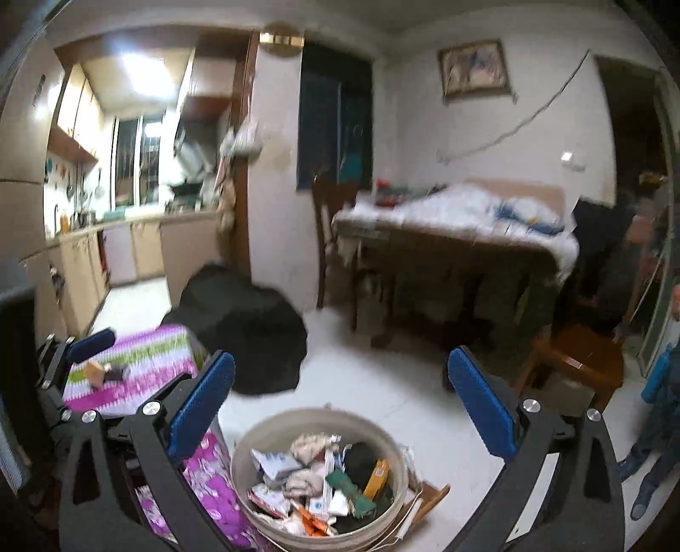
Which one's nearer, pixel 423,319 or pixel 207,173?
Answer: pixel 423,319
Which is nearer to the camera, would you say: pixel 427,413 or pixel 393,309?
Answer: pixel 427,413
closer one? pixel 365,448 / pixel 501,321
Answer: pixel 365,448
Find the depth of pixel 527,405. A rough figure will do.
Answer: 6 cm
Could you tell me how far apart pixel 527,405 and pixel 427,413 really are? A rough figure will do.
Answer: 106 cm
